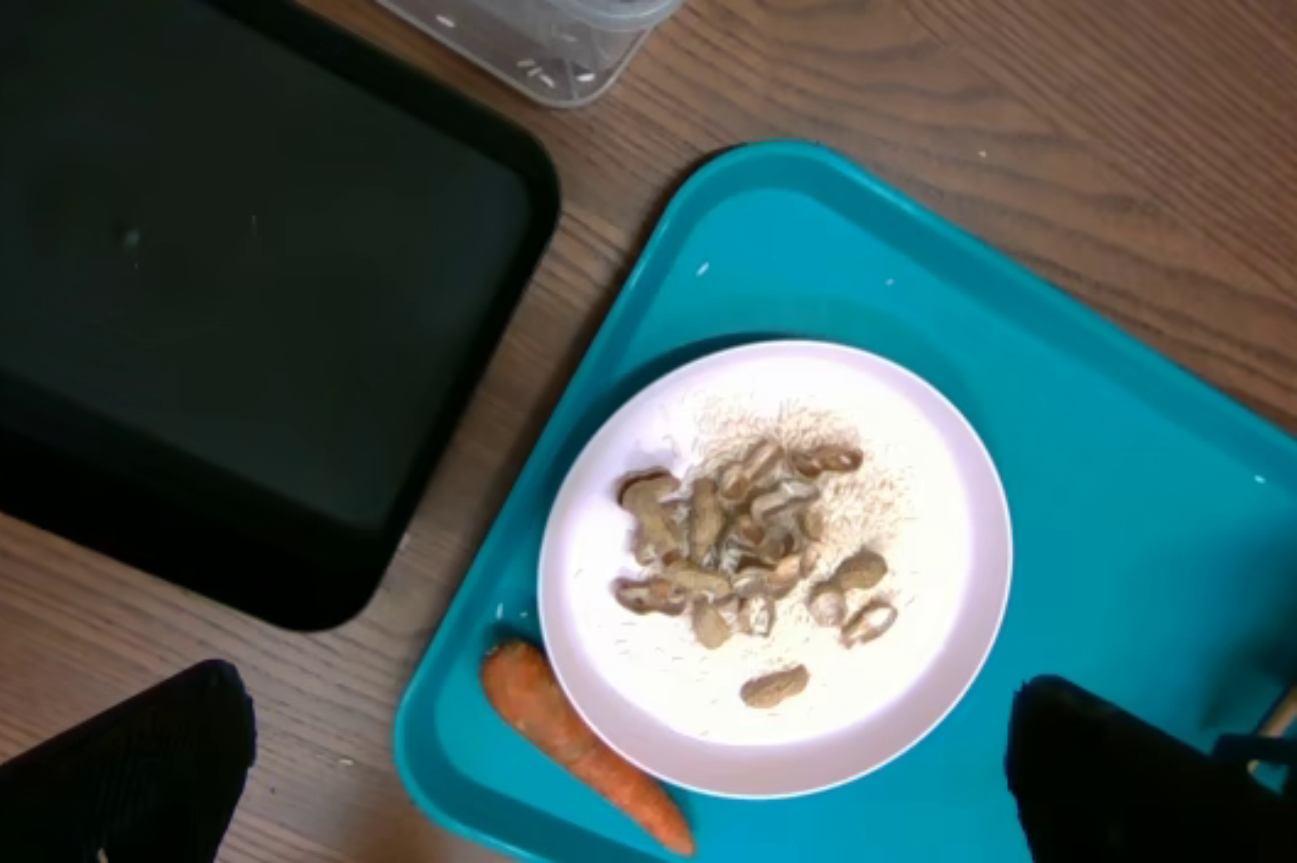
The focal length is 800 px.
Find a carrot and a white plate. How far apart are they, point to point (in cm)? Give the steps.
Carrot: at (523, 690), depth ≈ 29.5 cm
White plate: at (648, 704), depth ≈ 32.4 cm
Gap in the image plane ≈ 4.9 cm
Depth gap = 32.4 - 29.5 = 2.9 cm
Distance = √(gap in the image plane² + depth gap²) = √(4.9² + 2.9²) = 5.7 cm
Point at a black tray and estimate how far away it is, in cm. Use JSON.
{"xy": [192, 248], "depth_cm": 28.1}
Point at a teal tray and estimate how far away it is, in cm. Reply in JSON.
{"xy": [1205, 543], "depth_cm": 34.5}
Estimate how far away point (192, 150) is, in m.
0.275
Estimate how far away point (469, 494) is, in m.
0.310
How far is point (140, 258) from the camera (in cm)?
28.0
